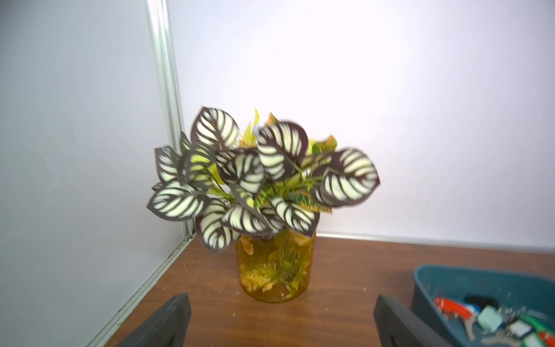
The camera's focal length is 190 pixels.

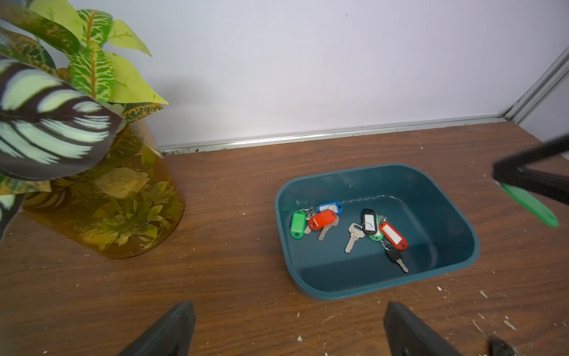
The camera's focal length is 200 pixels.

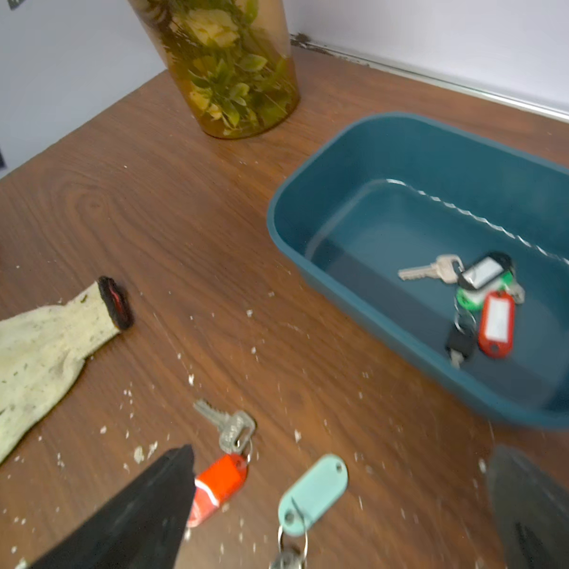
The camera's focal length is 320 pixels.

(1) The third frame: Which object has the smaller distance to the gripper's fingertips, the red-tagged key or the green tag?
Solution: The green tag.
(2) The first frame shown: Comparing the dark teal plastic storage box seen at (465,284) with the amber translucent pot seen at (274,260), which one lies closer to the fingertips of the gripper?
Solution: The amber translucent pot.
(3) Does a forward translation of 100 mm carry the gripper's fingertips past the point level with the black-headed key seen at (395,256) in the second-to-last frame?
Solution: No.
